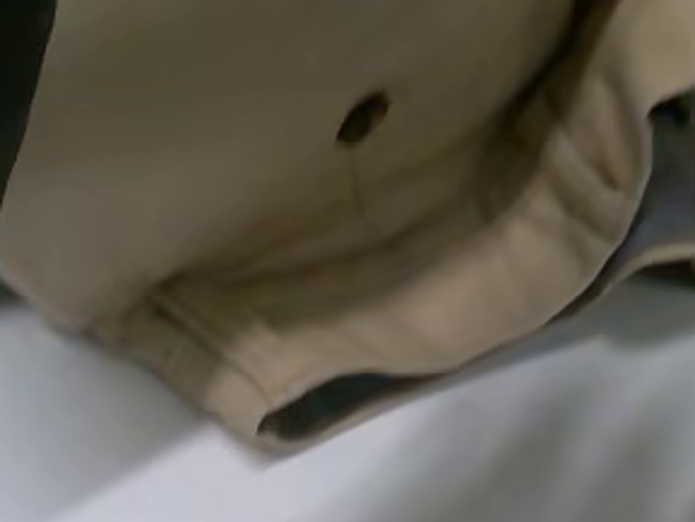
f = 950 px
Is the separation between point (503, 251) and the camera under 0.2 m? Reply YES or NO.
NO
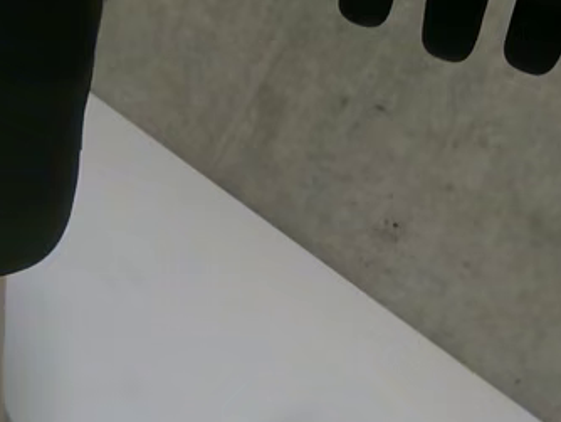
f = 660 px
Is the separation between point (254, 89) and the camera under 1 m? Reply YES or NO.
YES
